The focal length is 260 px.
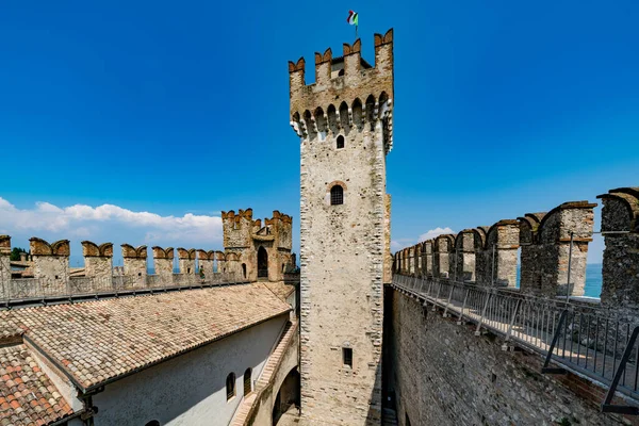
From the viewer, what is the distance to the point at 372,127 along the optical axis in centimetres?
1421

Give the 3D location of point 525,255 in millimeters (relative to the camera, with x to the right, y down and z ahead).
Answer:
(4867, 993, 6172)

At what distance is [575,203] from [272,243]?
16668 mm

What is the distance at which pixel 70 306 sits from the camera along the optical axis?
9.02 m

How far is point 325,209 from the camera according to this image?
47.8 ft

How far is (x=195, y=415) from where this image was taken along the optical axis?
9.83 meters

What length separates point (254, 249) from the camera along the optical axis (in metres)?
19.4

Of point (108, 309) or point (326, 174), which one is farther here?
point (326, 174)

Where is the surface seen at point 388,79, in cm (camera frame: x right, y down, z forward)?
(359, -699, 1366)

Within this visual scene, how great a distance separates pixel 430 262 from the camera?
11.8 meters

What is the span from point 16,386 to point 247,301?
9.50 m

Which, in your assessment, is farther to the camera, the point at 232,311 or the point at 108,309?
the point at 232,311

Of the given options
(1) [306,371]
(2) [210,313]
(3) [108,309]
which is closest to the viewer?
(3) [108,309]

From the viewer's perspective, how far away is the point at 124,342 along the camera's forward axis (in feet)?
26.4

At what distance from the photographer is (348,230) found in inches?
559

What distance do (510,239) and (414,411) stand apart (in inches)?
336

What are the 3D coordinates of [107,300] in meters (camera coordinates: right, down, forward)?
(-8.21, 3.39, 10.09)

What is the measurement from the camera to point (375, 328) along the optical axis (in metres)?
13.5

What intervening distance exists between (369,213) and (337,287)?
4343mm

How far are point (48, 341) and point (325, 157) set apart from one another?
41.7ft

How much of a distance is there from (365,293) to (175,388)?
898cm

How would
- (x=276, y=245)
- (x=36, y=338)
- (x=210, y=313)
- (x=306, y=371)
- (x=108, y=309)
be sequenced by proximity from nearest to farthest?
(x=36, y=338) < (x=108, y=309) < (x=210, y=313) < (x=306, y=371) < (x=276, y=245)

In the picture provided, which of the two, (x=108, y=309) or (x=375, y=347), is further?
(x=375, y=347)
